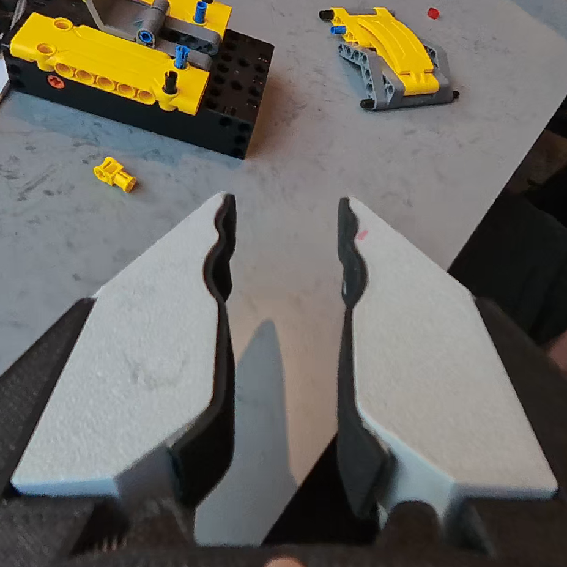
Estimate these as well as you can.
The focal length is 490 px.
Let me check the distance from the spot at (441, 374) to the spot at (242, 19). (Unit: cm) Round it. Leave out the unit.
26

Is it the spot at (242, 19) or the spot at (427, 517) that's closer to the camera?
spot at (427, 517)

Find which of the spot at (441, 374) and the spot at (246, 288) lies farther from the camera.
spot at (246, 288)

